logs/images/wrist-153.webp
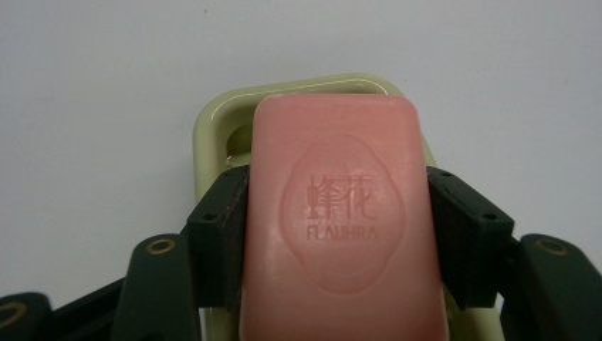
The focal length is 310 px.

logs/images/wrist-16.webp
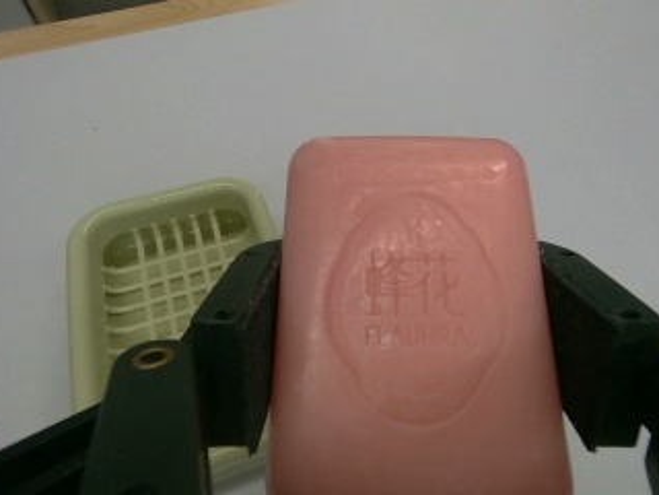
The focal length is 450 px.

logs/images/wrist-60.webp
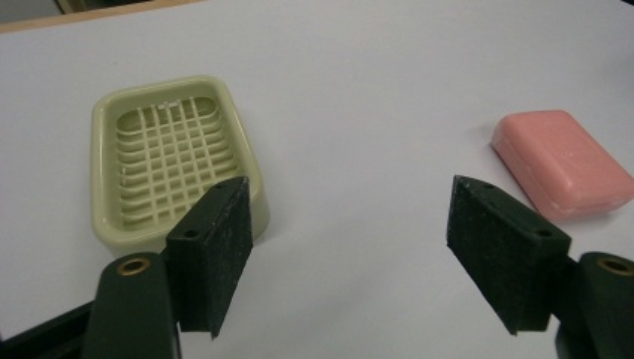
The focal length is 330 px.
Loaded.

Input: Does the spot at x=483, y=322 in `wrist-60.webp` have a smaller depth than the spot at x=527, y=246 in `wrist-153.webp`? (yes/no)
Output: no
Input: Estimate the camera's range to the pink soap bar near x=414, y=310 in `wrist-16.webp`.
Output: 0.08 meters
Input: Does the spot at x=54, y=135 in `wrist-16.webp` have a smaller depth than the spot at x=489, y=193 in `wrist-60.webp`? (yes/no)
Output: no
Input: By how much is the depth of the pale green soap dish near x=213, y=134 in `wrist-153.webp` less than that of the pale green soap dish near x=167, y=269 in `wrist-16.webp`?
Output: 0.09 meters
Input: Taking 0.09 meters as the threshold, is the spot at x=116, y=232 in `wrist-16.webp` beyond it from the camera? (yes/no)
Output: yes
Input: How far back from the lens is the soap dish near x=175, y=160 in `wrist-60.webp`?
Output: 0.21 meters
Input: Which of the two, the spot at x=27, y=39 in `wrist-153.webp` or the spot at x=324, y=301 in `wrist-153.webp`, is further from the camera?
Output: the spot at x=27, y=39 in `wrist-153.webp`
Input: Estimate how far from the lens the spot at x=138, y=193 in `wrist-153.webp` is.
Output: 0.14 meters
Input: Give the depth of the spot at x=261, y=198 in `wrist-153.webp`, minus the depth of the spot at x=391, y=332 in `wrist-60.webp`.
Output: -0.08 meters
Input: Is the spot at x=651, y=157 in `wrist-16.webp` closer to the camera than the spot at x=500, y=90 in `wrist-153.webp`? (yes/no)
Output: no
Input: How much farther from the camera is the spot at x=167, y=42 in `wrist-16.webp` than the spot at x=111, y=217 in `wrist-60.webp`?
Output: 0.16 meters
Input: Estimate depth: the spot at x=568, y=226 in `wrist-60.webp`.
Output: 0.20 meters
